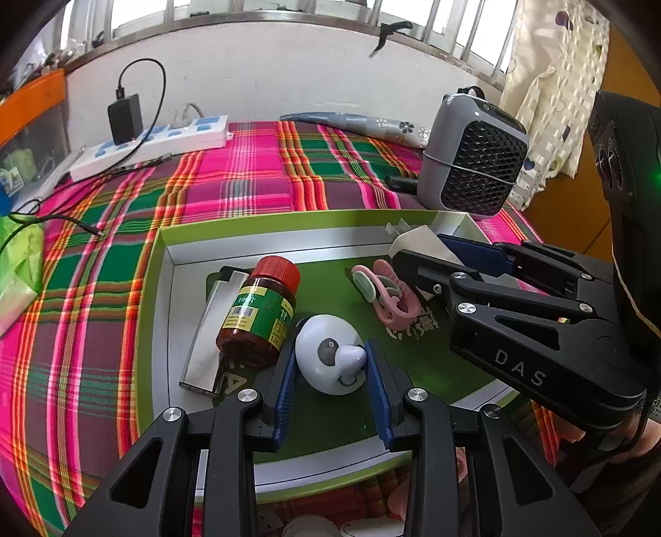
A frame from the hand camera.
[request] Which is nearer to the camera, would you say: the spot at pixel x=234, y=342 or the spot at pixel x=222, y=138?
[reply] the spot at pixel x=234, y=342
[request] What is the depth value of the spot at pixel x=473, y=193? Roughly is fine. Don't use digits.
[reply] twenty-two centimetres
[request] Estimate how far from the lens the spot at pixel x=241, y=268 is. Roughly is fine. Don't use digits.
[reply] sixteen centimetres
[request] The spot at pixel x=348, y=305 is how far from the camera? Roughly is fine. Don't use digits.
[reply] sixteen centimetres
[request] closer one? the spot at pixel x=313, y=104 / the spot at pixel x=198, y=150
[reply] the spot at pixel x=198, y=150
